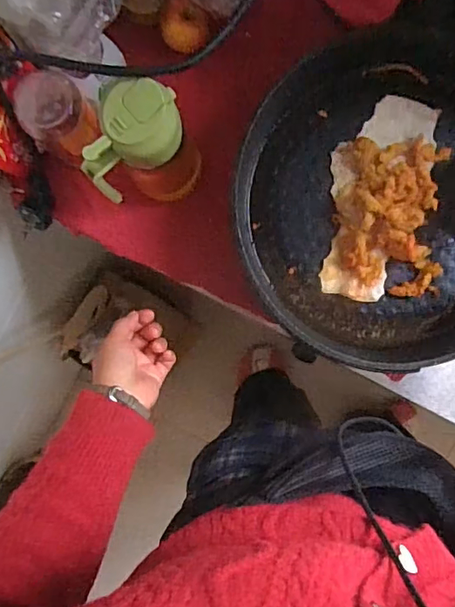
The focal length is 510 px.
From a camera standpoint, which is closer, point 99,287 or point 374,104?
point 374,104

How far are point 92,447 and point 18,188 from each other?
302 millimetres

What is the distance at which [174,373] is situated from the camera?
1.267 metres

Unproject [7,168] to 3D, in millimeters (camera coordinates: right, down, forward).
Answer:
(-208, -127, 508)

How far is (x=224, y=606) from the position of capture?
0.237m

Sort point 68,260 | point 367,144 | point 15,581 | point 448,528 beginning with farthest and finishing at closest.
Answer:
point 68,260, point 367,144, point 448,528, point 15,581

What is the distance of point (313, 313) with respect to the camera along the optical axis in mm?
536

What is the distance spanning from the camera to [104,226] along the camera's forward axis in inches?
23.14

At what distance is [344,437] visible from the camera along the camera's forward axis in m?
0.471

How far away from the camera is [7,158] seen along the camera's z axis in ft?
1.632

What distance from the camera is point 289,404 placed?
1238mm

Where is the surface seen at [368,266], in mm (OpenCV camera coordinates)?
(144, -37, 517)

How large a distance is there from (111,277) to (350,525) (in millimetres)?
828

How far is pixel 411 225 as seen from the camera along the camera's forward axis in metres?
0.505

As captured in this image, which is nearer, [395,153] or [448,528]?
[448,528]

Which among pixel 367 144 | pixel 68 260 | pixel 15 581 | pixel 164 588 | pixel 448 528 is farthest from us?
pixel 68 260

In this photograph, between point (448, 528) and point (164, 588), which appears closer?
point (164, 588)

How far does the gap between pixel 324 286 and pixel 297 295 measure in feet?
0.098

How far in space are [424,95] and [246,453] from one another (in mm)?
411

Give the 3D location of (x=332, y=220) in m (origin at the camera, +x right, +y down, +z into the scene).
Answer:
(0.109, -0.085, 0.529)

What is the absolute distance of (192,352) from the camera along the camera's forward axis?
1.253m

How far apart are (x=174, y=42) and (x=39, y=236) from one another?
0.509 meters

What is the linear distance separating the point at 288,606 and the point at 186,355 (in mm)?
1021
